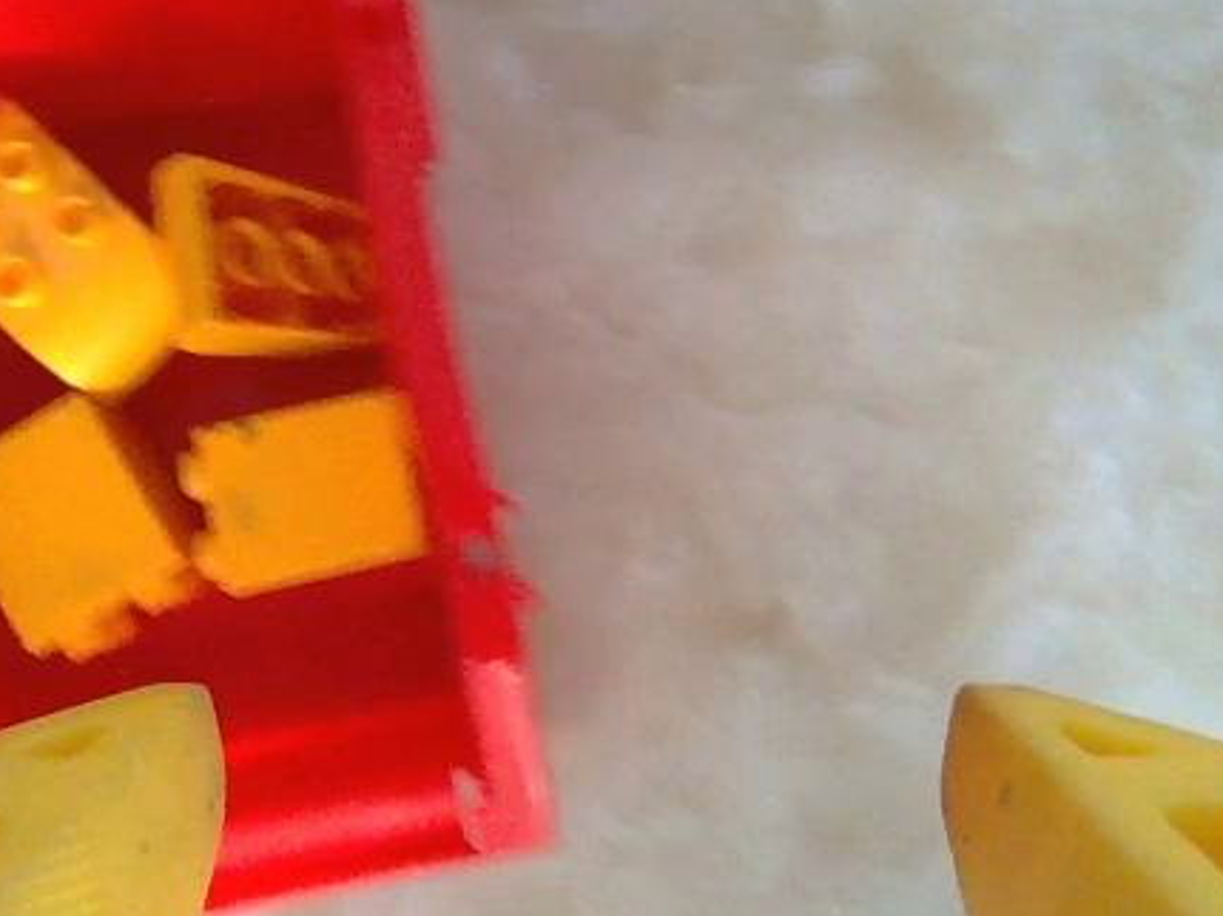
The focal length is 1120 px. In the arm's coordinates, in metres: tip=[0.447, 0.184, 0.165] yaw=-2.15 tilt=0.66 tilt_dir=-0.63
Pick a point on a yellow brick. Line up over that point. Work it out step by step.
Yellow brick: at (69, 519)
Going straight down, the gripper lands at: (553, 625)
Gap right in the image ≈ -0.092 m
Gap up in the image ≈ 0.022 m
Image right, in the arm's axes = (cos(yaw), sin(yaw)) = (cos(-2.15), sin(-2.15)) = (-0.547, -0.837)
Image up, in the arm's axes = (-sin(yaw), cos(yaw)) = (0.837, -0.547)
Move = gap right · image right + gap up · image up = -0.092 · (-0.547, -0.837) + 0.022 · (0.837, -0.547) = (0.069, 0.065) m
New position = tip + move = (0.447, 0.184) + (0.069, 0.065) = (0.516, 0.249) m
Length of the move = √(0.069² + 0.065²) = 0.095 m
Lined up already (within 0.02 m)? 0.095 ≥ 0.02, so no
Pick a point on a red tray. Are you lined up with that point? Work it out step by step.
Red tray: at (209, 9)
Going straight down, the gripper lands at: (553, 625)
Gap right in the image ≈ -0.066 m
Gap up in the image ≈ 0.117 m
Image right, in the arm's axes = (cos(yaw), sin(yaw)) = (cos(-2.15), sin(-2.15)) = (-0.547, -0.837)
Image up, in the arm's axes = (-sin(yaw), cos(yaw)) = (0.837, -0.547)
Move = gap right · image right + gap up · image up = -0.066 · (-0.547, -0.837) + 0.117 · (0.837, -0.547) = (0.134, -0.009) m
New position = tip + move = (0.447, 0.184) + (0.134, -0.009) = (0.581, 0.175) m
Length of the move = √(0.134² + (-0.009)²) = 0.134 m
Lined up (within 0.02 m)? 0.134 ≥ 0.02, so no
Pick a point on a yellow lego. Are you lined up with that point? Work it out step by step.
Yellow lego: at (18, 223)
Going straight down, the gripper lands at: (553, 625)
Gap right in the image ≈ -0.102 m
Gap up in the image ≈ 0.078 m
Image right, in the arm's axes = (cos(yaw), sin(yaw)) = (cos(-2.15), sin(-2.15)) = (-0.547, -0.837)
Image up, in the arm's axes = (-sin(yaw), cos(yaw)) = (0.837, -0.547)
Move = gap right · image right + gap up · image up = -0.102 · (-0.547, -0.837) + 0.078 · (0.837, -0.547) = (0.121, 0.043) m
New position = tip + move = (0.447, 0.184) + (0.121, 0.043) = (0.568, 0.227) m
Length of the move = √(0.121² + 0.043²) = 0.128 m
Lined up (within 0.02 m)? 0.128 ≥ 0.02, so no
